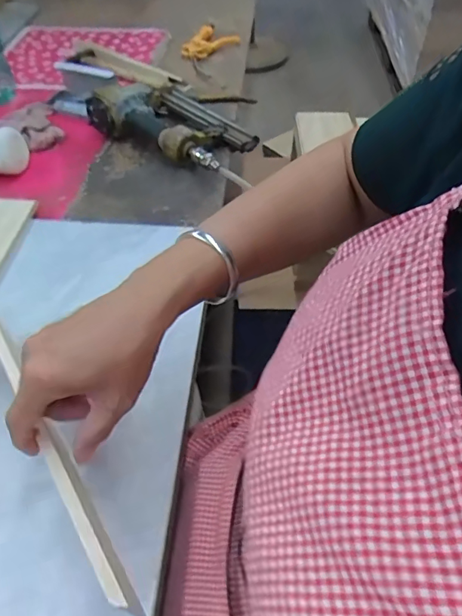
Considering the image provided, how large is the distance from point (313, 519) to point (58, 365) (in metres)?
0.193

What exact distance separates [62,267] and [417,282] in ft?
1.503

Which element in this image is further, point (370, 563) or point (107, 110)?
point (107, 110)

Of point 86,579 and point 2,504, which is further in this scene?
point 2,504

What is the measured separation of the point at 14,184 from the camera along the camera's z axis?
27.13 inches

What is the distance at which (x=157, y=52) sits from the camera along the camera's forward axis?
980mm

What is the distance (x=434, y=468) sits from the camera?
0.152m

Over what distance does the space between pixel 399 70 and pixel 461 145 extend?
223.6 cm

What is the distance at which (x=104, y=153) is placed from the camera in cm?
72.5

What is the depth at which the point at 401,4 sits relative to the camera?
6.479 feet

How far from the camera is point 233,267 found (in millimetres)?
344

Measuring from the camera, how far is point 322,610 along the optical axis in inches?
6.02

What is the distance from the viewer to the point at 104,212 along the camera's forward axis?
25.07 inches

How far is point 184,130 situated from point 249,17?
0.584 meters

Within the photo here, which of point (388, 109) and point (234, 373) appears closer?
point (388, 109)

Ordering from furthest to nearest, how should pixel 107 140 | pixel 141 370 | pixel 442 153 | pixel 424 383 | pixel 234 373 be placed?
pixel 234 373 → pixel 107 140 → pixel 141 370 → pixel 442 153 → pixel 424 383

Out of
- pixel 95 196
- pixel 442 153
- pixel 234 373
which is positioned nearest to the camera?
pixel 442 153

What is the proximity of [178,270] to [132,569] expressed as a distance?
0.222 meters

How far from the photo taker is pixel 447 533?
0.139 metres

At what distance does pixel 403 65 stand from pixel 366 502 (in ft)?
7.832

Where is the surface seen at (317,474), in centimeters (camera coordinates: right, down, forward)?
(3.3, 6.4, 17.7)

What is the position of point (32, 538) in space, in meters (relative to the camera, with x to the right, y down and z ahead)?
(-0.156, 0.181, 0.363)

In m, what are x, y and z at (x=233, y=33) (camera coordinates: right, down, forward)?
(0.006, -0.600, 1.013)
